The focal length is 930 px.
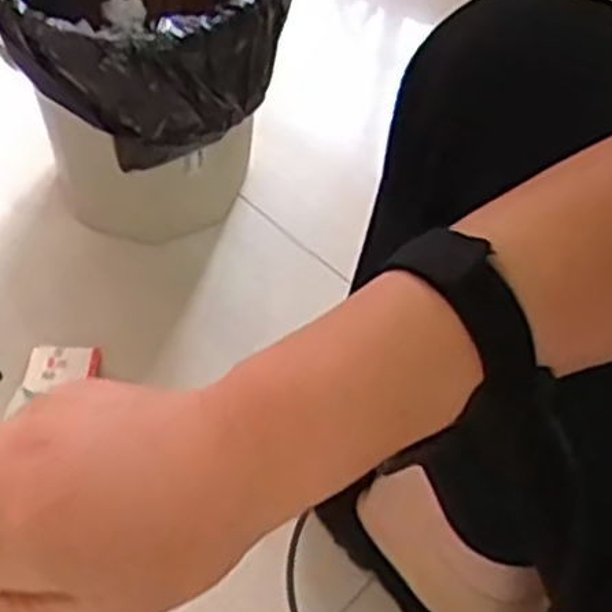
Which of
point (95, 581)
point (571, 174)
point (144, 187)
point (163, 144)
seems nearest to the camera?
point (95, 581)

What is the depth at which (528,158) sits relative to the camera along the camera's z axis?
42.6 cm

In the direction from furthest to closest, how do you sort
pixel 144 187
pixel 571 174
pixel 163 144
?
pixel 144 187 > pixel 163 144 > pixel 571 174

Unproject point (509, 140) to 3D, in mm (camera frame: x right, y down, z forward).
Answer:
(93, -76, 425)

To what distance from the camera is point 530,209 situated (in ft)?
1.165

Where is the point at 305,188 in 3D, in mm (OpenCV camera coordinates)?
(-1, -123, 963)

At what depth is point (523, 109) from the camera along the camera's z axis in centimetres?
43.1

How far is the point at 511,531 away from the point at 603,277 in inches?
8.74

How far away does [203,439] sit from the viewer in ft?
1.026

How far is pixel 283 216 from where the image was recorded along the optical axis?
923 mm

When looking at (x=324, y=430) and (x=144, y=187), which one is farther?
(x=144, y=187)

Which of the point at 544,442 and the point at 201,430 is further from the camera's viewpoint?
the point at 544,442

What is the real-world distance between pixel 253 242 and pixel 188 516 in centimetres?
61.7

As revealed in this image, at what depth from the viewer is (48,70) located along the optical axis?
687mm

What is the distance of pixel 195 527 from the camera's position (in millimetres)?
299

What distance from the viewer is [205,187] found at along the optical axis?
2.918ft

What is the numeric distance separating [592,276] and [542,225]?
2.5 cm

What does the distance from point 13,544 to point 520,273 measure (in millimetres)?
202

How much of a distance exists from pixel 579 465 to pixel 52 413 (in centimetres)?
29.4

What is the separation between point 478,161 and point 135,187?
0.518 meters

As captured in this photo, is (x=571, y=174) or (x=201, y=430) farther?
(x=571, y=174)

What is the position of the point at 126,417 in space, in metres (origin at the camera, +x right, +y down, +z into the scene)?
(-0.061, 0.038, 0.317)

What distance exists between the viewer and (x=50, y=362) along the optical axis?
0.796 m
